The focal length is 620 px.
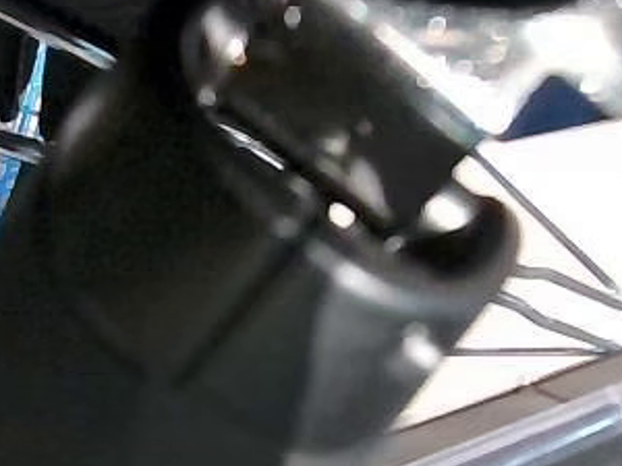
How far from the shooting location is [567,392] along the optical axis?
2.845 feet

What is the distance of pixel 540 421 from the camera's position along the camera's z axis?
784 millimetres

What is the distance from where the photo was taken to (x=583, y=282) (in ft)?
3.111

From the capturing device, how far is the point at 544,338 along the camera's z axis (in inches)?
36.39

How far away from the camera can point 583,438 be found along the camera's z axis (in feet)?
2.516

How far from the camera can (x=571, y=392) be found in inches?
34.15

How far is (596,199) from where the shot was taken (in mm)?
933

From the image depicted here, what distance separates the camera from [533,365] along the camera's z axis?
36.19 inches
